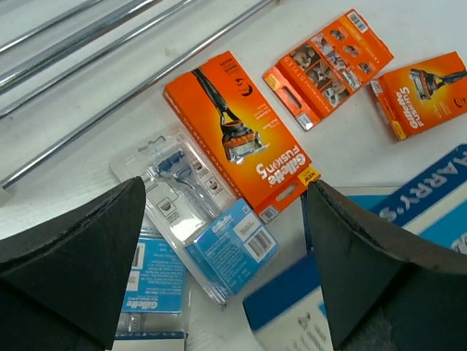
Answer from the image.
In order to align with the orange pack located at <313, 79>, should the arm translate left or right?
right
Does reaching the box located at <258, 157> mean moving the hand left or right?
right
